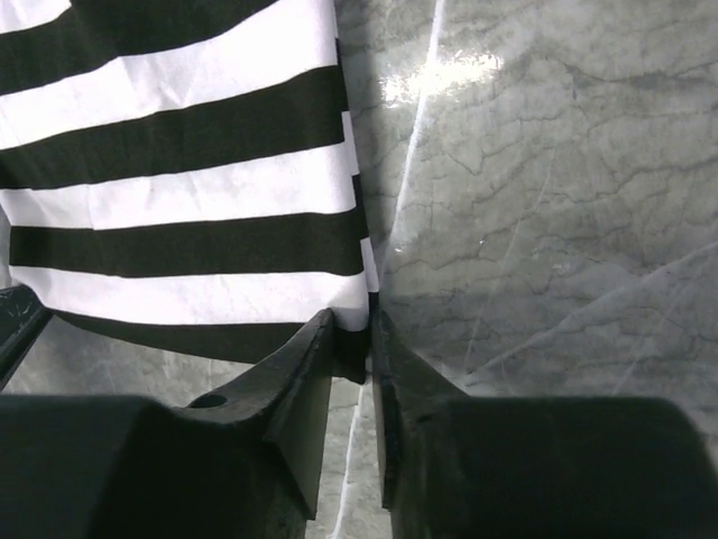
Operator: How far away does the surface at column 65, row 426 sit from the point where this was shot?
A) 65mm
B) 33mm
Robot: B
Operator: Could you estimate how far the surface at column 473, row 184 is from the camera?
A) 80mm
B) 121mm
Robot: B
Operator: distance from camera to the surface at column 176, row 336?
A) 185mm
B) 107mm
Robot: A
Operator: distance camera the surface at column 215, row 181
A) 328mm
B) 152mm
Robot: B
